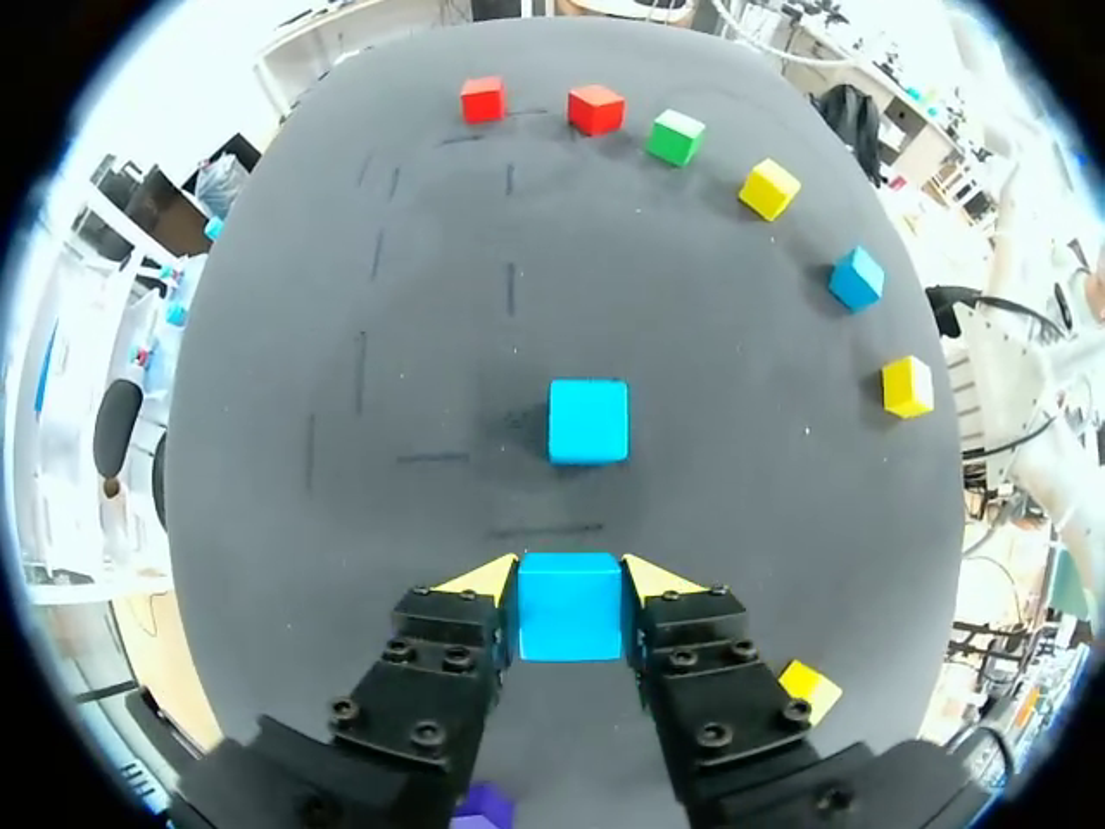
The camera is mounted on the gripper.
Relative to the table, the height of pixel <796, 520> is zero centimetres.
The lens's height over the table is seventeen centimetres.
